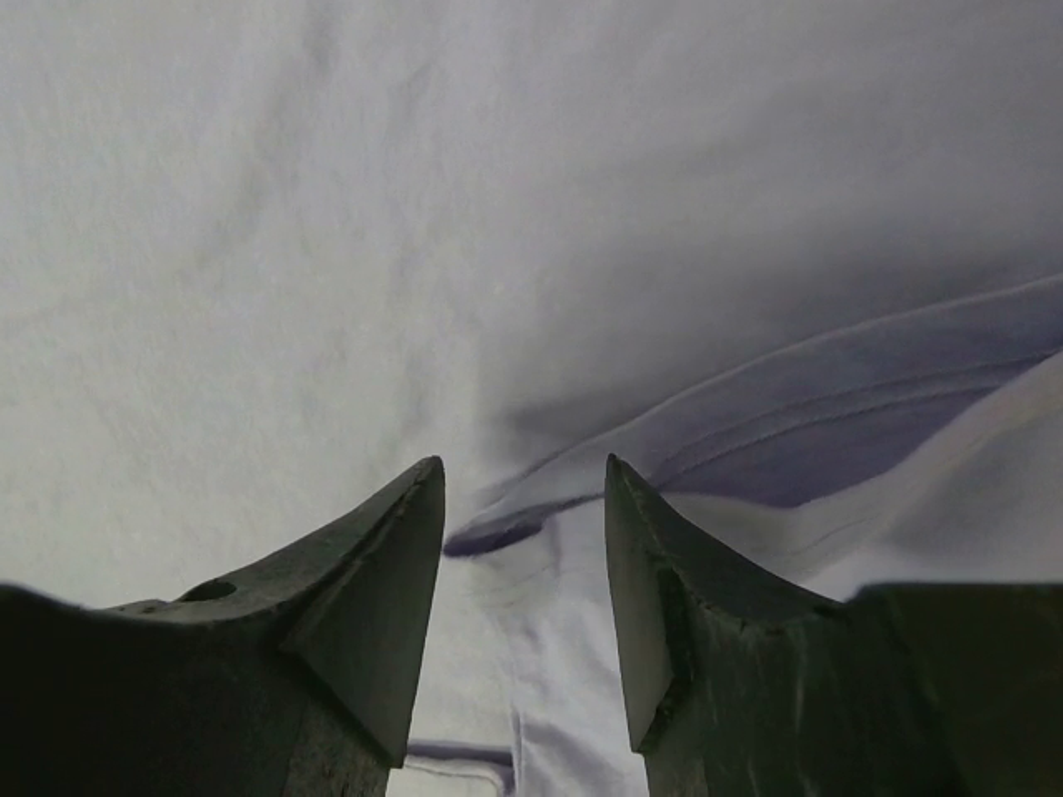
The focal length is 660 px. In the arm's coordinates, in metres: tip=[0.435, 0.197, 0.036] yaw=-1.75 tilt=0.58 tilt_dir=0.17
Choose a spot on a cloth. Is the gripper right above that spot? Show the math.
Cloth: at (329, 241)
Where the gripper would land: (542, 442)
Error right in the picture ≈ -0.053 m
Error up in the picture ≈ 0.049 m
Picture right, in the arm's axes = (cos(yaw), sin(yaw)) = (cos(-1.75), sin(-1.75)) = (-0.178, -0.984)
Picture up, in the arm's axes = (-sin(yaw), cos(yaw)) = (0.984, -0.178)
Move = error right · picture right + error up · picture up = -0.053 · (-0.178, -0.984) + 0.049 · (0.984, -0.178) = (0.058, 0.043) m
Goal = tip + move = (0.435, 0.197) + (0.058, 0.043) = (0.493, 0.240) m
Distance to move = √(0.058² + 0.043²) = 0.072 m
Lined up (within 0.02 m)? 0.072 ≥ 0.02, so no
